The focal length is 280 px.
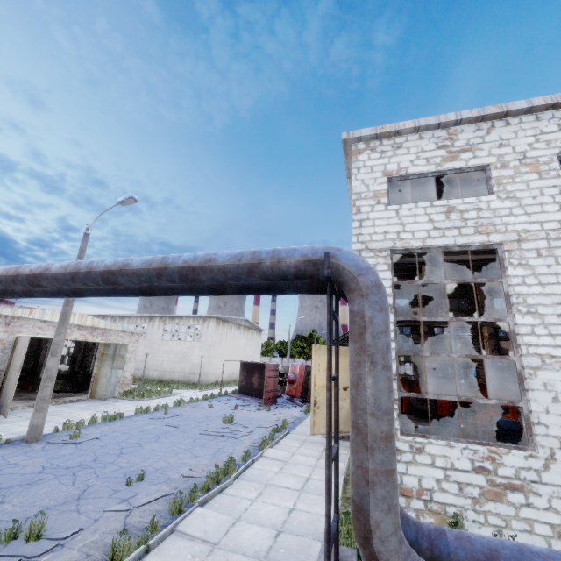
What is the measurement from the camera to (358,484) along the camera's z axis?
347 cm

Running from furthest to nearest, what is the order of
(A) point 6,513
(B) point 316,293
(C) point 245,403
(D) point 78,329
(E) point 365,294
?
(C) point 245,403, (D) point 78,329, (A) point 6,513, (B) point 316,293, (E) point 365,294

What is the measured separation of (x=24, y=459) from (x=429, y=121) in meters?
16.9

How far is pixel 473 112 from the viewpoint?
868 centimetres

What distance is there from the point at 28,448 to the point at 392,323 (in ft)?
43.0

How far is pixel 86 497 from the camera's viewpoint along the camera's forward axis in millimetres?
6883

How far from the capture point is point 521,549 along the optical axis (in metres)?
3.72

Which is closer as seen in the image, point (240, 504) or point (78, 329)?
point (240, 504)

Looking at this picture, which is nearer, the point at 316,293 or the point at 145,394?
the point at 316,293

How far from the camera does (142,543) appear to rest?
17.0 feet

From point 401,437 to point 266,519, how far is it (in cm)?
377

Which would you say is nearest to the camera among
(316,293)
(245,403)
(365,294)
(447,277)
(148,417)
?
(365,294)

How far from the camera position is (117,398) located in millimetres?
18859

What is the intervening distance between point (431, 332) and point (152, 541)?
79.0ft

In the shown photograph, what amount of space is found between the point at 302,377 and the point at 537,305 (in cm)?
1888

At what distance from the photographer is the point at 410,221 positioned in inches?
338

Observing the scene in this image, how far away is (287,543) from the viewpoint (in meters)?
5.61

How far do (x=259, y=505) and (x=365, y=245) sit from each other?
763 cm

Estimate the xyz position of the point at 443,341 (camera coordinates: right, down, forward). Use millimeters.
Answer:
(14161, 5277, 24297)

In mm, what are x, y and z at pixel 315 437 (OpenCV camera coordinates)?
(1652, 7507, 13383)

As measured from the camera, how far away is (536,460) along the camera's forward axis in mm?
6293

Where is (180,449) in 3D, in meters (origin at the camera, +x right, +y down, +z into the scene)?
(-3.84, 6.45, 10.72)
